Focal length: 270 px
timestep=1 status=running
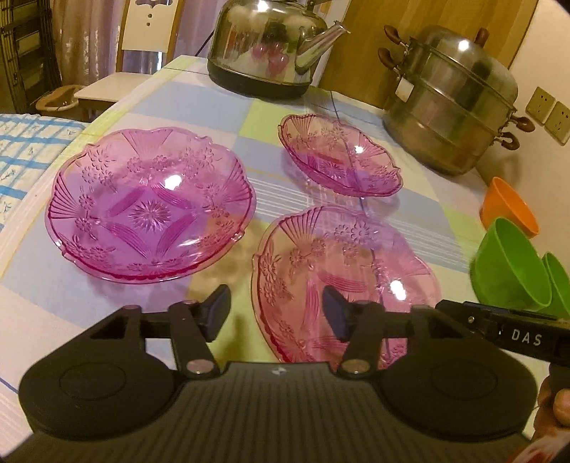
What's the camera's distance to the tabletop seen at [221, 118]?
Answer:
Around 37.4 cm.
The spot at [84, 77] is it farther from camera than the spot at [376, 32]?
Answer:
Yes.
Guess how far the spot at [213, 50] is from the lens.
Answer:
Around 41.9 cm.
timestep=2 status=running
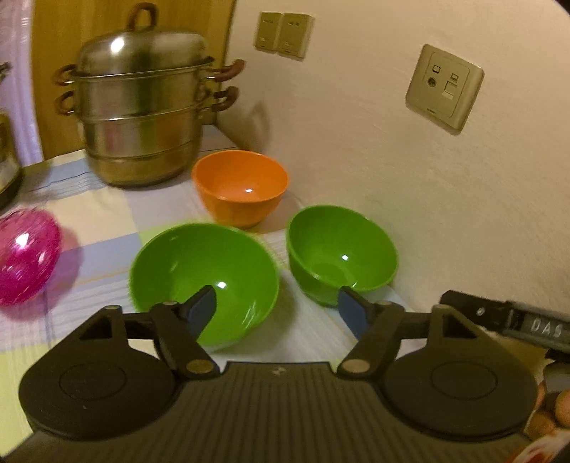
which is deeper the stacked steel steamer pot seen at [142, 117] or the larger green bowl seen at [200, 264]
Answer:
The stacked steel steamer pot.
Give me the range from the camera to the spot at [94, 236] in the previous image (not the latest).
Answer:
Around 18.9 cm.
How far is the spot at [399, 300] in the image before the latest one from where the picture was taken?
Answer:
Around 22.8 cm.
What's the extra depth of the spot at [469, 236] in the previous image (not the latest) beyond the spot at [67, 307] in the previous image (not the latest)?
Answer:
Around 21.4 cm.
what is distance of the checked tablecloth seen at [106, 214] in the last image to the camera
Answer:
Around 38.3 cm.
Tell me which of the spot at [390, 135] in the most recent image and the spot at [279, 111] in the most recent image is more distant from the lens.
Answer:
The spot at [279, 111] in the most recent image.
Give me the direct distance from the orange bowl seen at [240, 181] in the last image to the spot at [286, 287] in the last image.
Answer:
Around 20.9 cm.
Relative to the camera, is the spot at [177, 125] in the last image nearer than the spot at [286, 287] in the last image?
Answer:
No.
